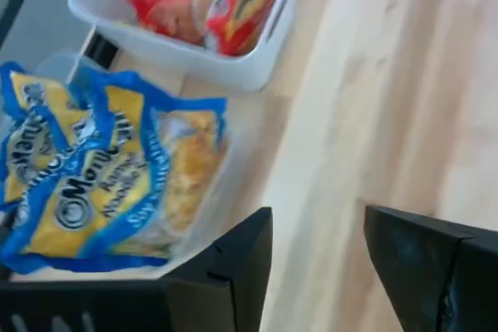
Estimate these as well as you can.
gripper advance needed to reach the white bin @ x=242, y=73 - 20.3 centimeters
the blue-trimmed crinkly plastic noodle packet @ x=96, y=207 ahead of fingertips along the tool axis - 7.4 centimeters
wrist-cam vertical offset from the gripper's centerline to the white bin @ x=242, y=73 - 4.4 centimeters up
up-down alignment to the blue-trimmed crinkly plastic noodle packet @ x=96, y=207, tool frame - 3.3 centimeters down
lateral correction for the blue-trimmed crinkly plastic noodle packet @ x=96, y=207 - left
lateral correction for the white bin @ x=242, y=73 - 5.7 centimeters to the left
